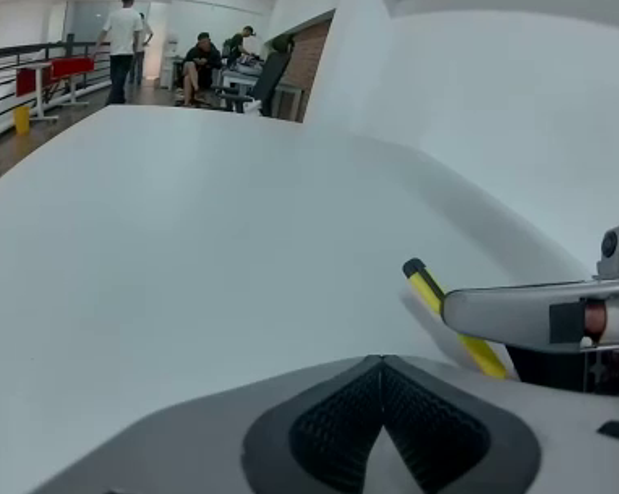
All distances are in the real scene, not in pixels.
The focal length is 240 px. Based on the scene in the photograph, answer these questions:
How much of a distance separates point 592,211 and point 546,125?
0.25 metres

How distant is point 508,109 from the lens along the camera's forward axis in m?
0.48

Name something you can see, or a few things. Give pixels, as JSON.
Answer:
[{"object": "round metal fitting", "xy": [611, 245]}]

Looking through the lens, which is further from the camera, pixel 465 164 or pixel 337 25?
pixel 337 25

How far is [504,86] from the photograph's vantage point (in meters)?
0.48

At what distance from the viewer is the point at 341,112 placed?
1312 mm

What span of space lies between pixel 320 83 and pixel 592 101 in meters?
1.41

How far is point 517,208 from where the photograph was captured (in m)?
0.50

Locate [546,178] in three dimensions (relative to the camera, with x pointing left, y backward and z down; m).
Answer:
(-0.574, -0.410, -0.176)

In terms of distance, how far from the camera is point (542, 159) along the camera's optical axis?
0.42 m

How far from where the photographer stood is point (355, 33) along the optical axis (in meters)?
1.07

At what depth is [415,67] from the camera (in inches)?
32.09

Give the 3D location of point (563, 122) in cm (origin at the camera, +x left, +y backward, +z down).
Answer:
(-59.0, -34.8, -31.7)

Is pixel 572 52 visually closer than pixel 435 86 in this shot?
Yes

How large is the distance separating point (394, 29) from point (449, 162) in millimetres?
815

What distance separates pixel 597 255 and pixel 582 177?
0.19 m

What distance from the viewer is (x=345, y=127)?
1334 mm

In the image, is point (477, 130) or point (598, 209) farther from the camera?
point (477, 130)
